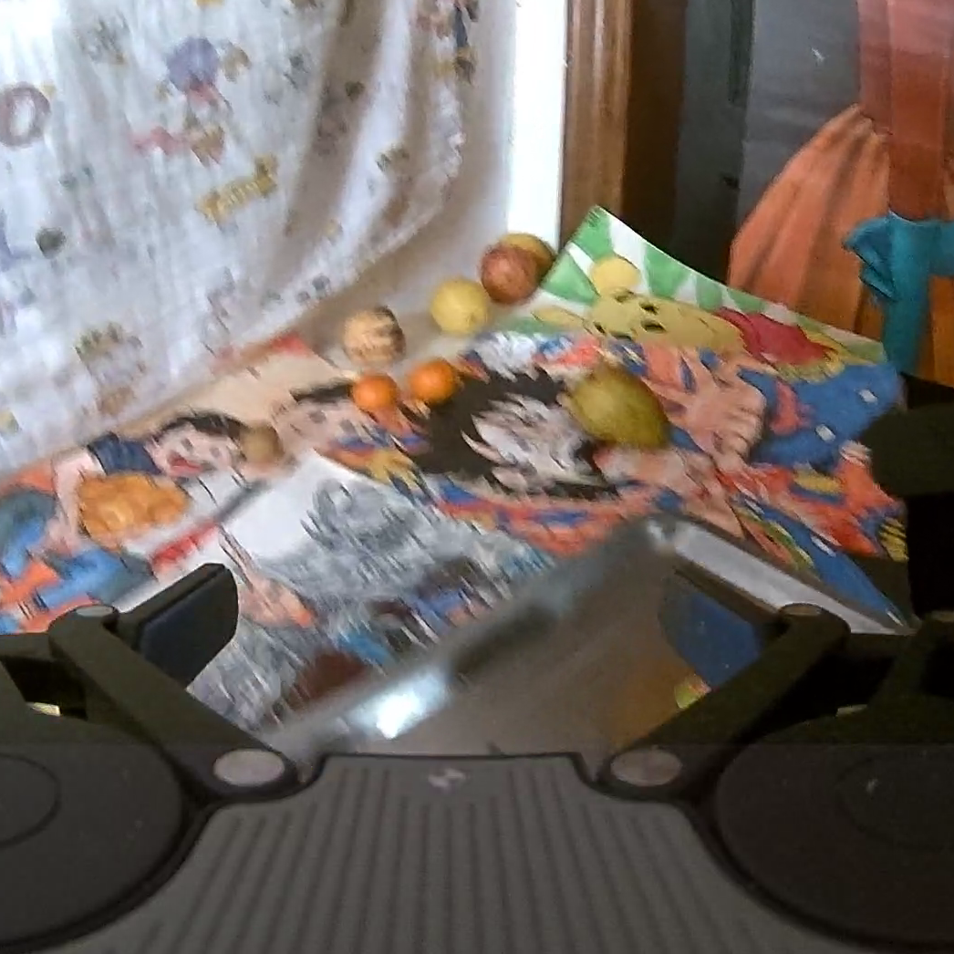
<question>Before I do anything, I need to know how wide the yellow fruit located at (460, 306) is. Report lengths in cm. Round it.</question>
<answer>6 cm, roughly.</answer>
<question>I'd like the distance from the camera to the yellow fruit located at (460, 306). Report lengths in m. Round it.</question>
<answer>0.62 m, roughly.</answer>
